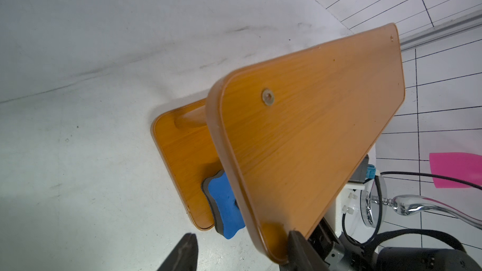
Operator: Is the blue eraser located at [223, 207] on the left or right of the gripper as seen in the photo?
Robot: left
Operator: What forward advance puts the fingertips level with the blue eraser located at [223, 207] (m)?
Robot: ~0.082 metres
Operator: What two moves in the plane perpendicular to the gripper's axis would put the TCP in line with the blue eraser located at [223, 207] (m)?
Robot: left 0.015 metres; down 0.066 metres
